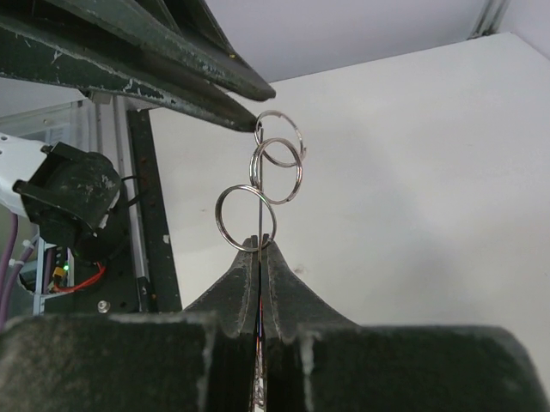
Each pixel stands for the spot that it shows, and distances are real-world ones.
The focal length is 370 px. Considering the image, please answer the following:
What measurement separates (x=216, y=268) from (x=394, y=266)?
213 millimetres

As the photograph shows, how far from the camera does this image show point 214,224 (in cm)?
48.1

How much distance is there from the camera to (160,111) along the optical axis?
61.1cm

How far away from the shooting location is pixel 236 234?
0.471 m

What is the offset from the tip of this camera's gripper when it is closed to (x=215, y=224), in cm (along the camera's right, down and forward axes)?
(-7.2, 0.7, 33.2)

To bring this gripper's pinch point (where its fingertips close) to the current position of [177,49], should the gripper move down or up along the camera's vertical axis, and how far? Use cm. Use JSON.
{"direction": "up", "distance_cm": 6.6}

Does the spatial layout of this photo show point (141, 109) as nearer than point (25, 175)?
No

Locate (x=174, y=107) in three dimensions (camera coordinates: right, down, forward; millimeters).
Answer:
(-35, -34, 128)

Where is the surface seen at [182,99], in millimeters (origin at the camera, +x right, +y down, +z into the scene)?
(-31, -36, 125)

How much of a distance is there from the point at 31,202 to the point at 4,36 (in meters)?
0.264

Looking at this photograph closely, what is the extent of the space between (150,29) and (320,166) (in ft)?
1.436

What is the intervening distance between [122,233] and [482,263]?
17.03 inches

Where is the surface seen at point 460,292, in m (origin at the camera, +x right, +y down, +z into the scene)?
(0.209, 0.098, 0.423)

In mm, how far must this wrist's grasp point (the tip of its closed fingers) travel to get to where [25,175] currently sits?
294

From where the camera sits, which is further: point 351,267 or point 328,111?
point 328,111

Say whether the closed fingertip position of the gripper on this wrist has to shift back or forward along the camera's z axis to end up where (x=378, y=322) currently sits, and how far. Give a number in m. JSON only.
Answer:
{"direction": "forward", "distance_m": 0.255}

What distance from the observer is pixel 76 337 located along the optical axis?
3.2 centimetres

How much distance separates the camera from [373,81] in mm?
644

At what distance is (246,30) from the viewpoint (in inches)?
24.44

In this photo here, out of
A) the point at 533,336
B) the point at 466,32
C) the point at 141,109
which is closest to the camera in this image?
the point at 533,336

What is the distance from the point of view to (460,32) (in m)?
0.764

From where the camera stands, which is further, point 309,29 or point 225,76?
point 309,29

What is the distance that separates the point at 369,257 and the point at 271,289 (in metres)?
0.378

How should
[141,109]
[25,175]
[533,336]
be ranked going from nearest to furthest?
1. [25,175]
2. [533,336]
3. [141,109]

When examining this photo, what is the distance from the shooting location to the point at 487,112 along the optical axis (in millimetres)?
593

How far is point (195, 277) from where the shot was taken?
43.7cm

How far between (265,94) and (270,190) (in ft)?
1.259
